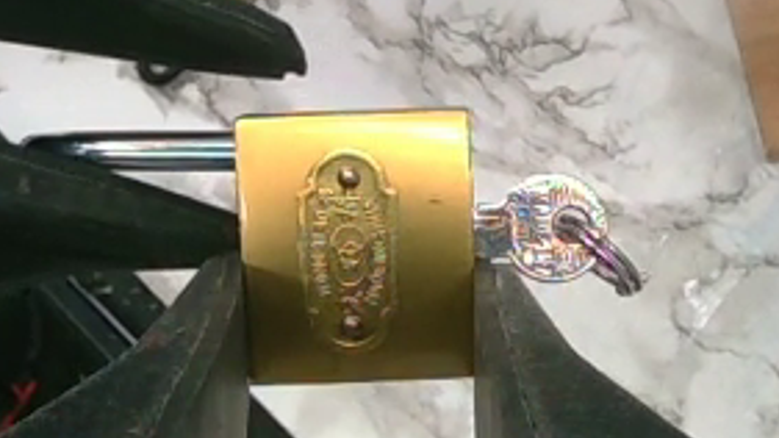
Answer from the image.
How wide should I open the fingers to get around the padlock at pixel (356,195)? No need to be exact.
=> 3 cm
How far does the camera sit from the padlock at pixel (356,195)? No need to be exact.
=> 14 cm
